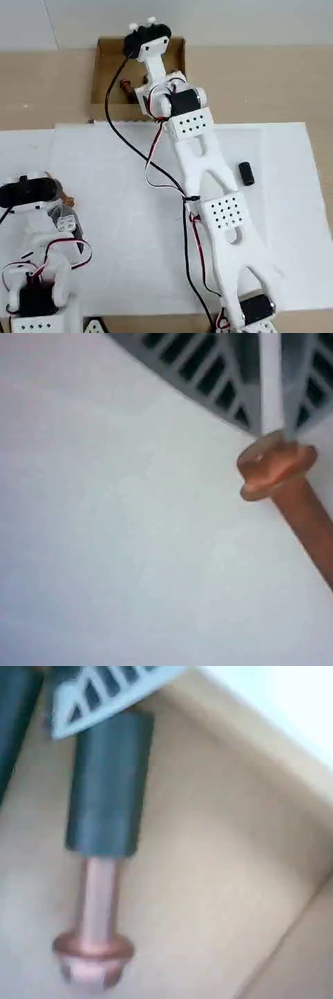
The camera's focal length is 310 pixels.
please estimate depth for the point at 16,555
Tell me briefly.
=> The estimated depth of the point at 16,555 from the camera is 16 cm.
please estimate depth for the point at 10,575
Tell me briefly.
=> The estimated depth of the point at 10,575 from the camera is 15 cm.
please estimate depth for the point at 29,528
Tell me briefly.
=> The estimated depth of the point at 29,528 from the camera is 16 cm.
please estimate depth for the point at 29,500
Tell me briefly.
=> The estimated depth of the point at 29,500 from the camera is 16 cm.
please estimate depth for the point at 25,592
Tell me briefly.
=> The estimated depth of the point at 25,592 from the camera is 15 cm.
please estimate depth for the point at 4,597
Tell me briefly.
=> The estimated depth of the point at 4,597 from the camera is 15 cm.
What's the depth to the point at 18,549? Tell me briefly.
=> Along the camera's viewing axis, the point at 18,549 is 16 cm out.
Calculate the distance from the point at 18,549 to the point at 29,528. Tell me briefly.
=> Measured in 3D, the distance from the point at 18,549 to the point at 29,528 is 1 cm.
